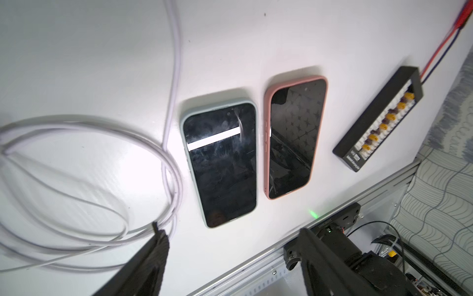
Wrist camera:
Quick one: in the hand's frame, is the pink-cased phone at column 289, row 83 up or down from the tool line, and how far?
6.6 centimeters up
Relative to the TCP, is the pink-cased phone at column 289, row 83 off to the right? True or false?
true
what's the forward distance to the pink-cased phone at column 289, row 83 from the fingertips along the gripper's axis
about 9.9 centimeters
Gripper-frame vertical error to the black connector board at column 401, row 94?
4.7 centimeters up
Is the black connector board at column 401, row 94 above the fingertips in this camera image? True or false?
true
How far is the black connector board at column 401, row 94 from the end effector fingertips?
about 26.8 centimeters
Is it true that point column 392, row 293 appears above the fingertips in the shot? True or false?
false
